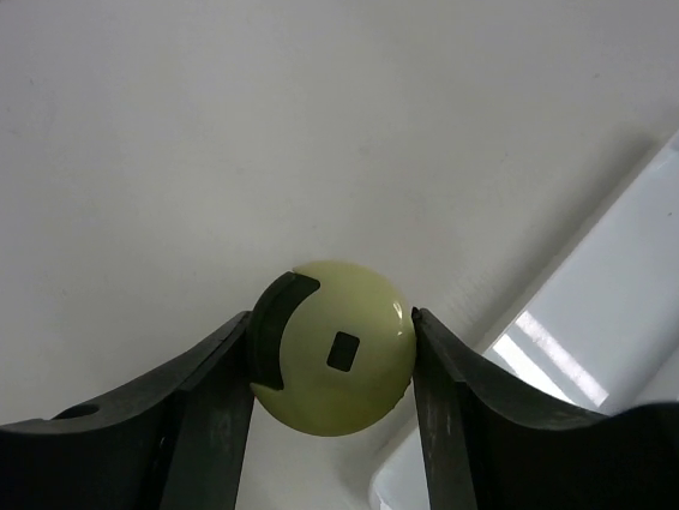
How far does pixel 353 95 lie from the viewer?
284mm

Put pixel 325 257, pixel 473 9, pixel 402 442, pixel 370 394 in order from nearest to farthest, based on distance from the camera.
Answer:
pixel 370 394, pixel 402 442, pixel 325 257, pixel 473 9

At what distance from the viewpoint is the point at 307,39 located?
29.3 cm

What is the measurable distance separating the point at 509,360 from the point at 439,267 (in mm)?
61

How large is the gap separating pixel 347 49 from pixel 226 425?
245mm

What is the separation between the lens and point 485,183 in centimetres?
26.8

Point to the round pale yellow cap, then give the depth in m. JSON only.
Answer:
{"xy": [332, 352], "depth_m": 0.126}

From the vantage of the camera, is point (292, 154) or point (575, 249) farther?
point (292, 154)

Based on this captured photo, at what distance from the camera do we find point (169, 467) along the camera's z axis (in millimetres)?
79

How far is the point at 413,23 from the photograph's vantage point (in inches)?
11.47

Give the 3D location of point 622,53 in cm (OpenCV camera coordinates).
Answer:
(17.0, -12.2, 27.9)

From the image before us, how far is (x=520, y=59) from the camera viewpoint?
28.2 centimetres

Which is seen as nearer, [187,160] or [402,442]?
[402,442]

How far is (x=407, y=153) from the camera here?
0.27 meters

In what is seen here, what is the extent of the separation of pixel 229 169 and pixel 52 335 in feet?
0.44

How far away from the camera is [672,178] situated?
259 millimetres

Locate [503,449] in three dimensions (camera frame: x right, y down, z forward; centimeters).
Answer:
(2.1, 2.5, 5.9)

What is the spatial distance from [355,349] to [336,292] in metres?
0.02
